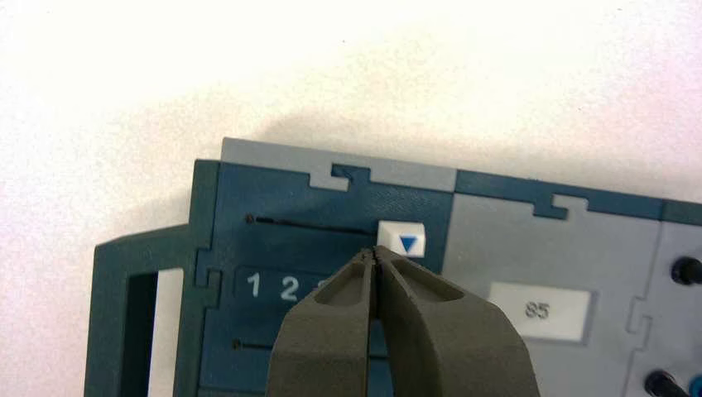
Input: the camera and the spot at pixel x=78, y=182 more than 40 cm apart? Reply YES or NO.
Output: NO
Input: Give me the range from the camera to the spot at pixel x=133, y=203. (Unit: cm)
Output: Approx. 22.9 cm
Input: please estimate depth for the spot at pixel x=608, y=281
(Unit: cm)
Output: Approx. 16.4 cm
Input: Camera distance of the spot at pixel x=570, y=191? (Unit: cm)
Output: Approx. 15.9 cm
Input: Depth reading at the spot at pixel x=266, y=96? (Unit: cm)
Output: Approx. 22.8 cm
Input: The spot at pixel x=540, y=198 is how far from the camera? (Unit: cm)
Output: Approx. 15.8 cm
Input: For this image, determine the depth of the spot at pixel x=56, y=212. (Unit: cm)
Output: Approx. 22.6 cm
